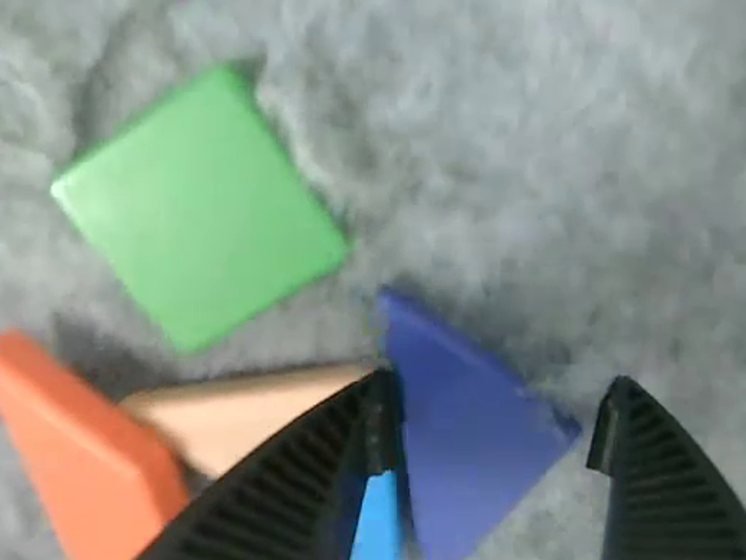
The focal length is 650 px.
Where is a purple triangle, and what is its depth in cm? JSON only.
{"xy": [480, 436], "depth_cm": 12.5}
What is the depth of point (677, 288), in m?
0.121
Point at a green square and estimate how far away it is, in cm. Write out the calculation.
Location: (199, 210)
Edge pixels: (137, 118), (258, 310)
Span in pixels = √((258 - 137)² + (310 - 118)²) = 227 px
Physical span ≈ 3.5 cm
Distance from the camera = focal length · physical span / span in pixels = 650 · 3.5 / 227 = 10.0 cm
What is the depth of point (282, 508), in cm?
9.1
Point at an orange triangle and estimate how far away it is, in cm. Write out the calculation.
Location: (109, 487)
Edge pixels: (27, 470), (132, 420)
Span in pixels = √((132 - 27)² + (470 - 420)²) = 116 px
Physical span ≈ 2.2 cm
Distance from the camera = focal length · physical span / span in pixels = 650 · 2.2 / 116 = 12.3 cm
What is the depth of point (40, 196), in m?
0.112
